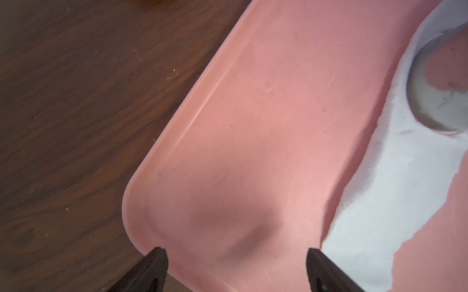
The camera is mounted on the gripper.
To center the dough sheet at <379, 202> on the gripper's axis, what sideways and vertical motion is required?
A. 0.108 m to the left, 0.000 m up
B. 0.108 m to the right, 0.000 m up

B

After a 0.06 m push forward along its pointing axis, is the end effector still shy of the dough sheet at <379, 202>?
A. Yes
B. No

B

